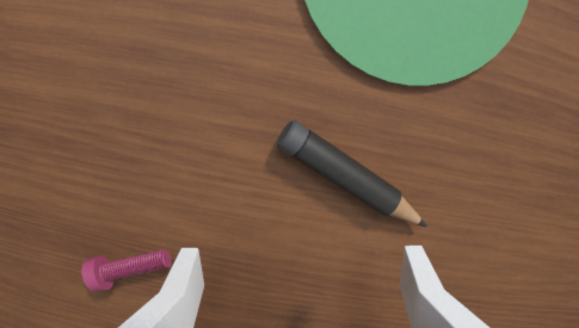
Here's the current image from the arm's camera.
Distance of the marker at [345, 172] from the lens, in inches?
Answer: I'd estimate 7.5 in.
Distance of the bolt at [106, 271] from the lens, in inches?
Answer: I'd estimate 8.6 in.
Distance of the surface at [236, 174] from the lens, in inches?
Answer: I'd estimate 8.1 in.
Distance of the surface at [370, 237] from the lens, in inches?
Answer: I'd estimate 8.8 in.
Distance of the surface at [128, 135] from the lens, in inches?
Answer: I'd estimate 7.7 in.
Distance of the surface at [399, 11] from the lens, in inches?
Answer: I'd estimate 6.6 in.
